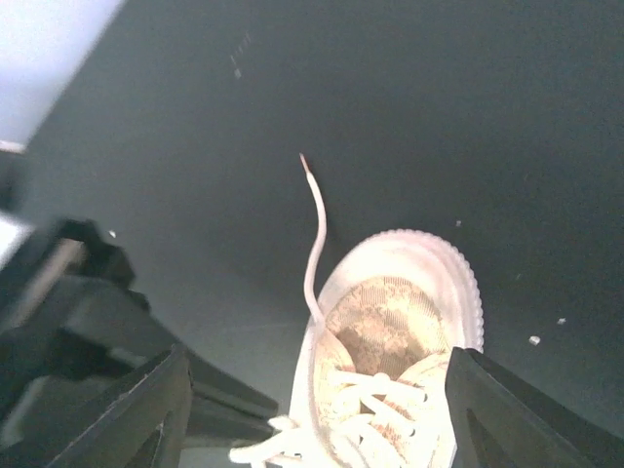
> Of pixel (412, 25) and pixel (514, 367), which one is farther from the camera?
pixel (412, 25)
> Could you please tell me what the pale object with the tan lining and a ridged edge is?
It is a shoe with pale laces.
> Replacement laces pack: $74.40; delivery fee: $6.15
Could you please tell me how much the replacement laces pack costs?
$74.40
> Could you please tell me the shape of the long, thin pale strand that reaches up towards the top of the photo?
Thin and wavy
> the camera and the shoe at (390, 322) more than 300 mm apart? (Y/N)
N.
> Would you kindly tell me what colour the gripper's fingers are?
Black
